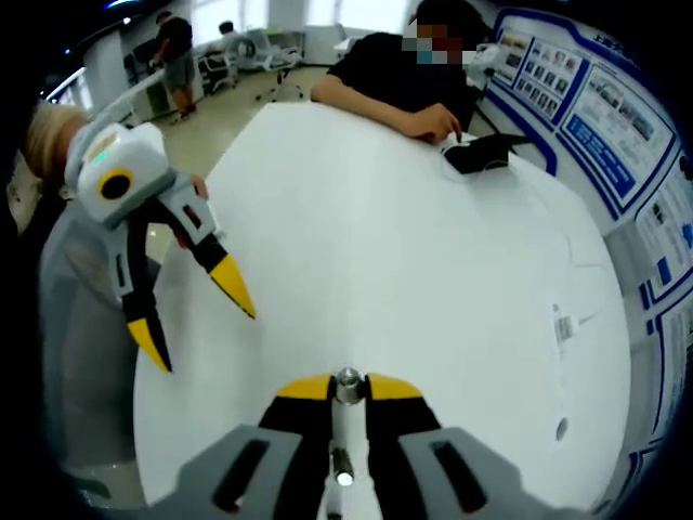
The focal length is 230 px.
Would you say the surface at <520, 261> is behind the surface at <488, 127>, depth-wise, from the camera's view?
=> no
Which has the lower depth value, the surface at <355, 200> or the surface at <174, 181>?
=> surface at <174, 181>
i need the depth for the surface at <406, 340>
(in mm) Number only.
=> 218
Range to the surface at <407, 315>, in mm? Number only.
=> 230
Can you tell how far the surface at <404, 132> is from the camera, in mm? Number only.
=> 395
